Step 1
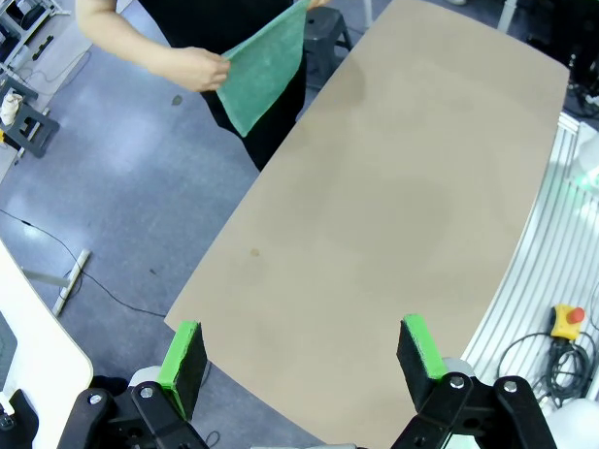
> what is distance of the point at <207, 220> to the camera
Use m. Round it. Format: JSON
{"answer_m": 1.8}
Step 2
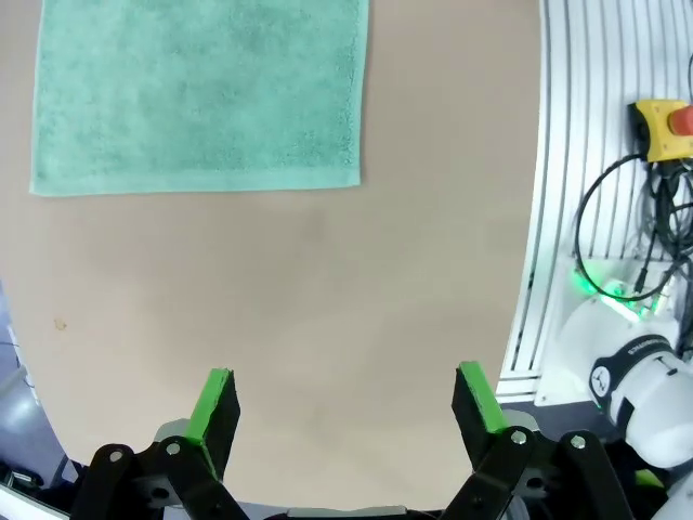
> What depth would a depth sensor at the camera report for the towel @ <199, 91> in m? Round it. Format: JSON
{"answer_m": 0.3}
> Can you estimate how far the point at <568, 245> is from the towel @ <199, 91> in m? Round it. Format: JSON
{"answer_m": 0.5}
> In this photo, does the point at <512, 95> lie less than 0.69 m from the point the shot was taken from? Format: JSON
{"answer": true}
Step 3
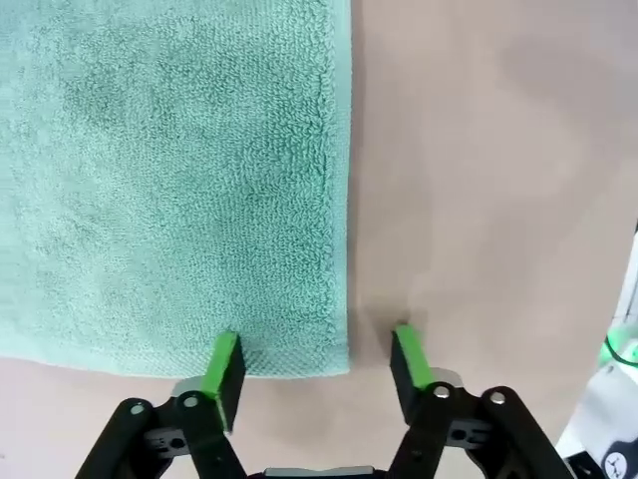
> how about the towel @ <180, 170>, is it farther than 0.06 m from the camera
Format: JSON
{"answer": true}
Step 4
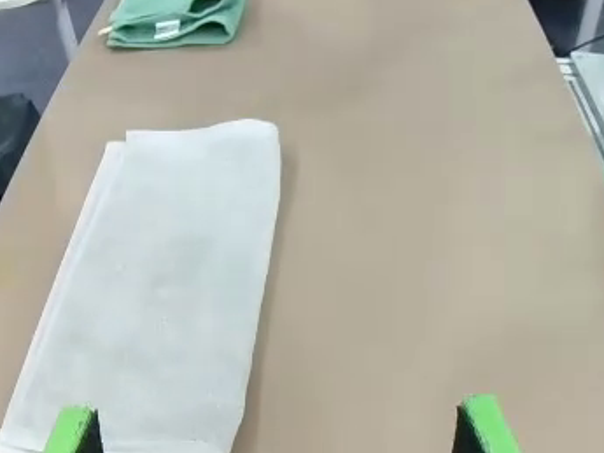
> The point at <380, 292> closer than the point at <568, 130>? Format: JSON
{"answer": true}
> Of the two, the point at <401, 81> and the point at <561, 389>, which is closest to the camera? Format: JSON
{"answer": "point at <561, 389>"}
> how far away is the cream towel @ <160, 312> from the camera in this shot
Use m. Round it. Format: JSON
{"answer_m": 0.5}
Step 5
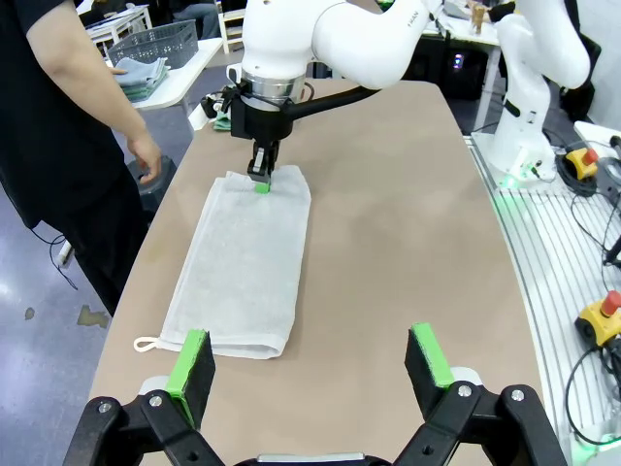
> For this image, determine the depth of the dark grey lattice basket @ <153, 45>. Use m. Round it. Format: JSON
{"answer_m": 1.0}
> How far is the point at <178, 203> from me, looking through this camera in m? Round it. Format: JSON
{"answer_m": 0.6}
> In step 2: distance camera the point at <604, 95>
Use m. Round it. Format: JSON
{"answer_m": 0.4}
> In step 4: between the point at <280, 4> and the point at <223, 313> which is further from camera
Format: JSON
{"answer": "point at <280, 4>"}
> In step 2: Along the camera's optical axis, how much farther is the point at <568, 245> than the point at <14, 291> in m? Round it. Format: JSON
{"answer_m": 0.1}
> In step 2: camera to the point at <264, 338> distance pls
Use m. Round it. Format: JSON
{"answer_m": 0.4}
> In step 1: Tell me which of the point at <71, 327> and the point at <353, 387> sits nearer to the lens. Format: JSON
{"answer": "point at <353, 387>"}
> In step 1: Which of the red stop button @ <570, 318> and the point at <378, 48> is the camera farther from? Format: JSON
{"answer": "point at <378, 48>"}
